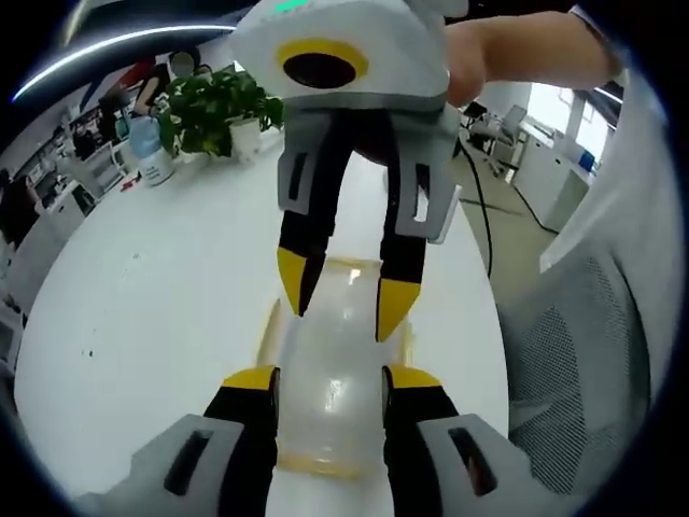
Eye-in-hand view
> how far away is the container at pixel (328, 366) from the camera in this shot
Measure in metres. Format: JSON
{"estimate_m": 0.216}
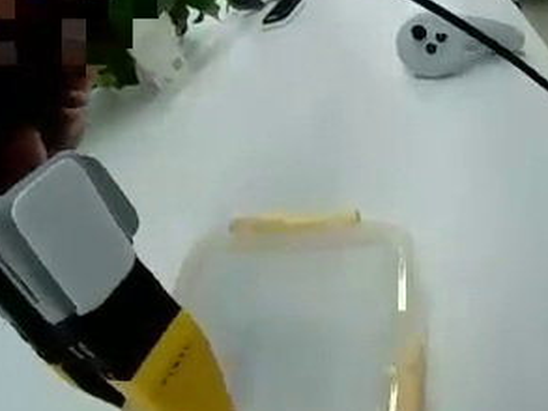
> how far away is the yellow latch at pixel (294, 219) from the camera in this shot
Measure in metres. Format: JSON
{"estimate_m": 0.285}
